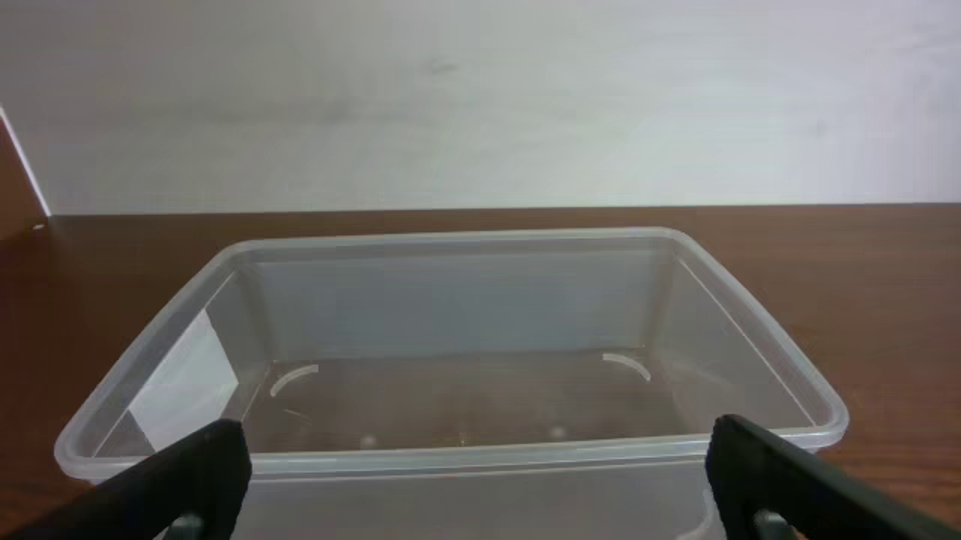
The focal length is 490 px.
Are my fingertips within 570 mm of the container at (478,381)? yes
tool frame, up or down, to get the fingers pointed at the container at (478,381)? down
